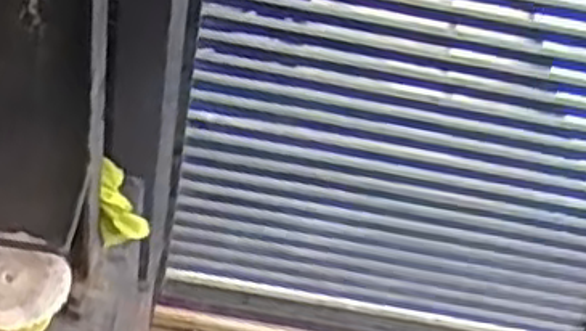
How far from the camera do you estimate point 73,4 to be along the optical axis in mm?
1093

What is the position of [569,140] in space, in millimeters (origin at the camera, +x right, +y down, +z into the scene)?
(495, -44, 1774)

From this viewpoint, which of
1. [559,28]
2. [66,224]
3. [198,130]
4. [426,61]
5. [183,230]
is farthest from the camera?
[183,230]

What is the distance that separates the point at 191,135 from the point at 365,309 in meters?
0.613

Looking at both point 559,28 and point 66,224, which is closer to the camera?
point 66,224

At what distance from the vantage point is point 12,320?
1.237 m

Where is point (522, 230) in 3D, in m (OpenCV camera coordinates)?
(0.472, 0.134, 2.030)

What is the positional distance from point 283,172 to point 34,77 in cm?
94.6

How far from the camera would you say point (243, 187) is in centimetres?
213.2

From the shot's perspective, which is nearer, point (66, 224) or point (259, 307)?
point (66, 224)

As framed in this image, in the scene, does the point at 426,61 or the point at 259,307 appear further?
the point at 259,307

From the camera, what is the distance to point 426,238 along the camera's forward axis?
7.115ft

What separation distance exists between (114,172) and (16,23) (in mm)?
384

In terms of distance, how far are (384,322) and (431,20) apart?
34.86 inches

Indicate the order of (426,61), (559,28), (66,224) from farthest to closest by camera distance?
(426,61) > (559,28) > (66,224)

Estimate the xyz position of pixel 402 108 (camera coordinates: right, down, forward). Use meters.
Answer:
(0.207, -0.108, 1.870)

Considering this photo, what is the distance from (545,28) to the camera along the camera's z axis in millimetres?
1598

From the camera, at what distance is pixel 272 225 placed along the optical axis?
2200 mm

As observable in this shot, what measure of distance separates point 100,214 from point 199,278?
98.2 centimetres

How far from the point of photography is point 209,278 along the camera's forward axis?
235.7cm

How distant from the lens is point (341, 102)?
1.861 meters

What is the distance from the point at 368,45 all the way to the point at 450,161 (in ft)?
1.086

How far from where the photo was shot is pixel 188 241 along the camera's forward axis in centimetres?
230.4
